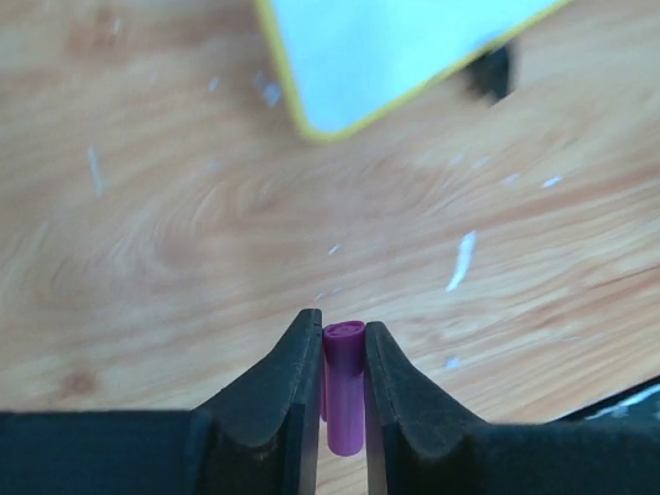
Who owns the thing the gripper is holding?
I can't tell who owns it from the photo.
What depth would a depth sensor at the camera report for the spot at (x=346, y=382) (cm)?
14.3 centimetres
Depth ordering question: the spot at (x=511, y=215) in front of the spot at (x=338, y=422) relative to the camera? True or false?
false
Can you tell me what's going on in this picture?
A dark two-fingered gripper holds a purple cylindrical object above a scuffed wood-grain surface, with part of a pale blue, yellow-edged item at the top.
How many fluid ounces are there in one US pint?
16 US fluid ounces
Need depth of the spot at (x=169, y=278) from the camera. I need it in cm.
26.8 centimetres
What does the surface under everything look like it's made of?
It looks like wood, or something with a wood-grain finish.
